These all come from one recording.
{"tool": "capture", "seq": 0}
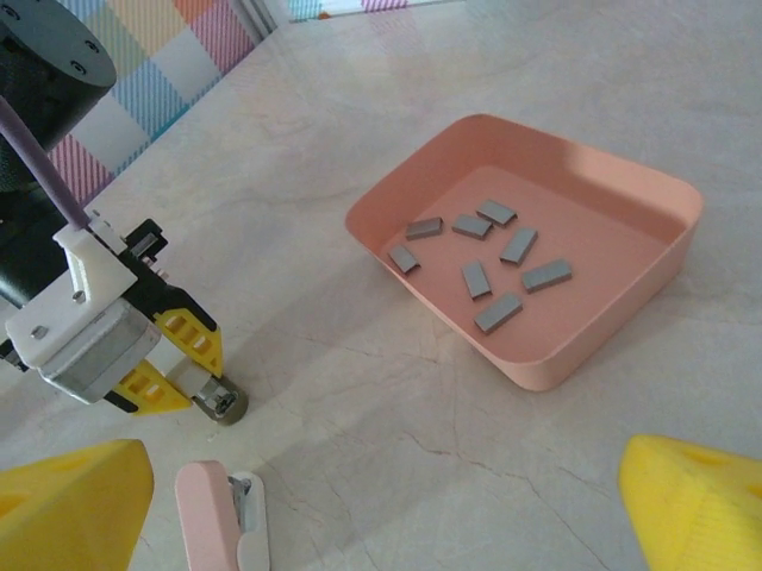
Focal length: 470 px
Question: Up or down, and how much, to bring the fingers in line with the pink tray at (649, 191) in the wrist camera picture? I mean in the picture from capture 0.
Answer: 0.9 centimetres up

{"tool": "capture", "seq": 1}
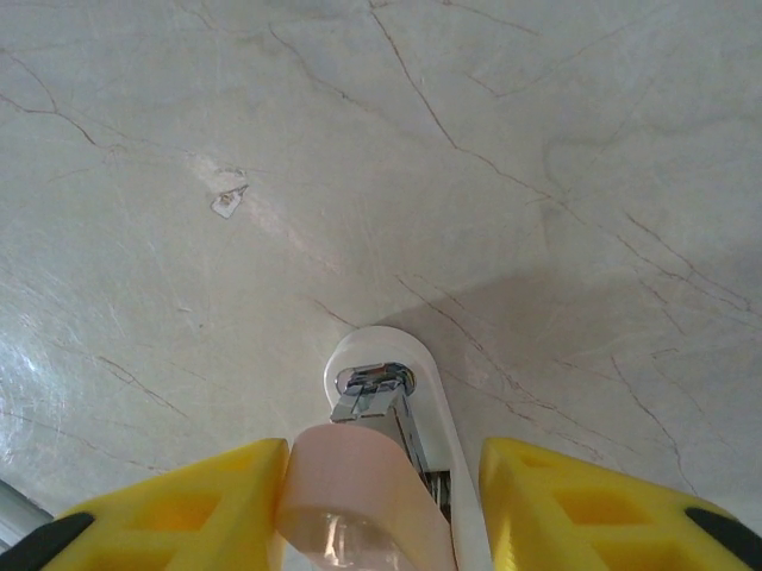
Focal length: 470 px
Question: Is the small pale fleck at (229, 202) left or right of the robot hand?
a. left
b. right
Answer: a.

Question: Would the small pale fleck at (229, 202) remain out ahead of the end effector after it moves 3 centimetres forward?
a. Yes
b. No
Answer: a.

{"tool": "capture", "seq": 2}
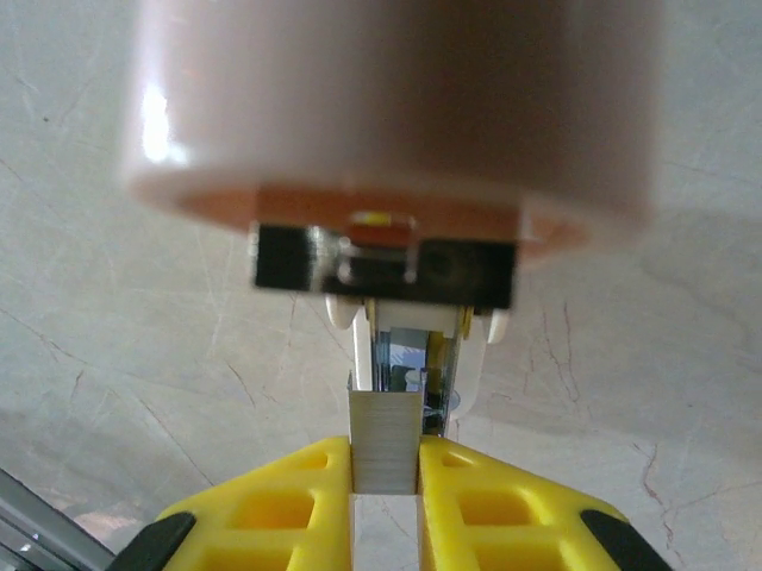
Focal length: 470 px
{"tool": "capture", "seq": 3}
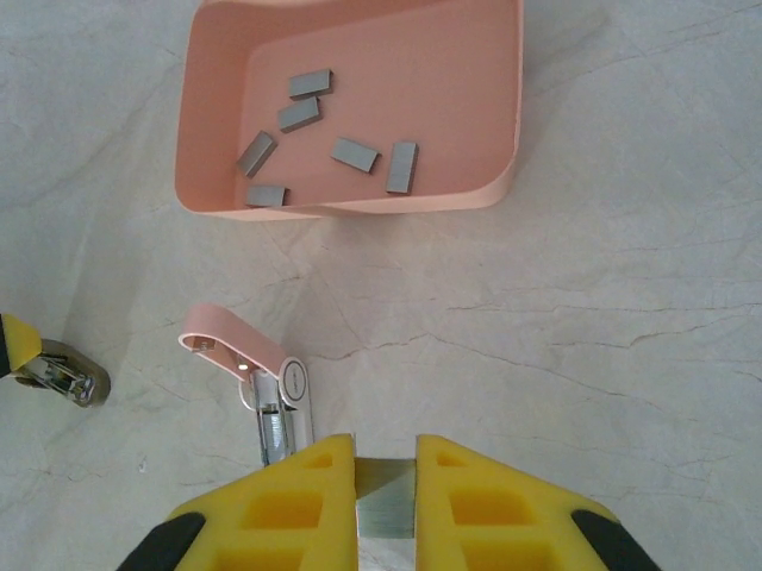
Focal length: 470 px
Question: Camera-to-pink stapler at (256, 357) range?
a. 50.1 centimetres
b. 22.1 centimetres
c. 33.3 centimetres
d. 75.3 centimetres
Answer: b.

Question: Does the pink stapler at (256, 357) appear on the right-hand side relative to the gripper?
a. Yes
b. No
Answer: b.

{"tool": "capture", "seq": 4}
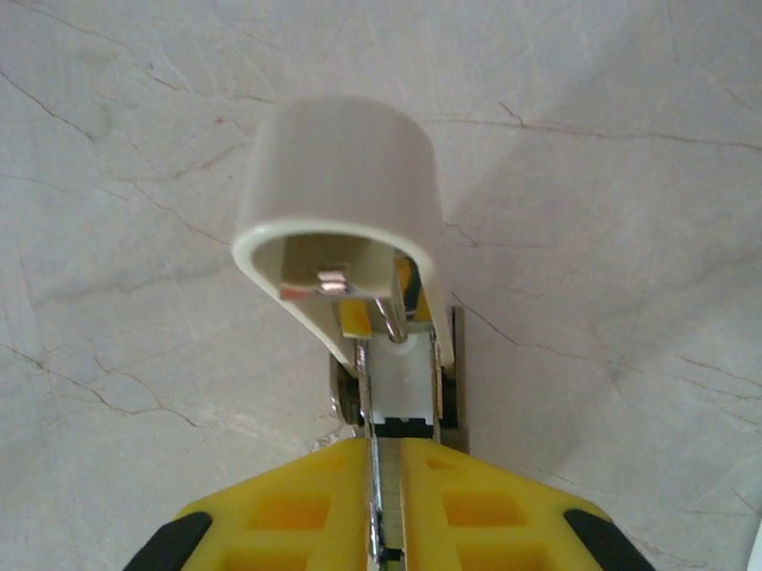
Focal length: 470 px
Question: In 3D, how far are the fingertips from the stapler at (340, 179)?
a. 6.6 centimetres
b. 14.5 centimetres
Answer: a.

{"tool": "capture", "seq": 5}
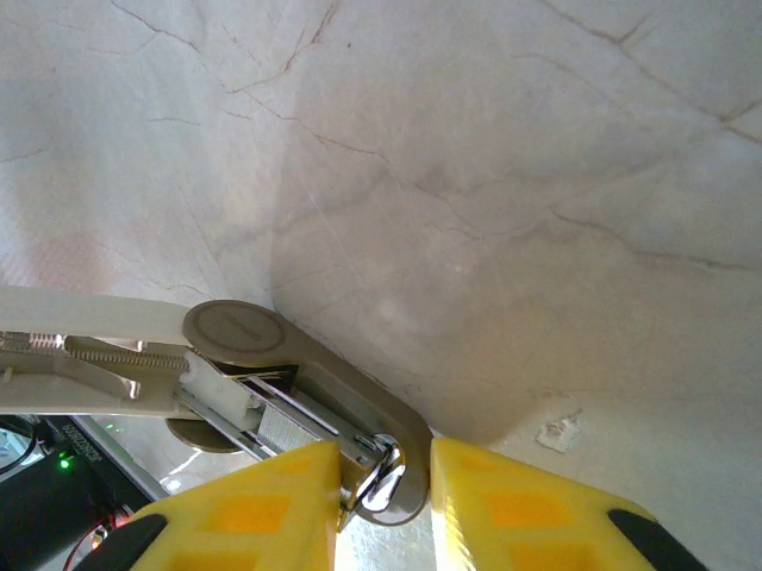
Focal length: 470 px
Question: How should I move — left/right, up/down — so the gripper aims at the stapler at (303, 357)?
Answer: 1.7 centimetres to the left, 1.3 centimetres up

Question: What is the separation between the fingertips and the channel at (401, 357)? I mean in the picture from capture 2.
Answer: 2.3 centimetres

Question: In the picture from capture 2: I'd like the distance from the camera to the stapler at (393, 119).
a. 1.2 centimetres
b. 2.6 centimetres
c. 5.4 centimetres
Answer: c.

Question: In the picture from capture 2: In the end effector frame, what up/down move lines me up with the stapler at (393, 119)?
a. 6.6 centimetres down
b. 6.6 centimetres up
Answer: b.

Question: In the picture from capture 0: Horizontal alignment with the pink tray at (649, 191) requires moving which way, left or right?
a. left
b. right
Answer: b.

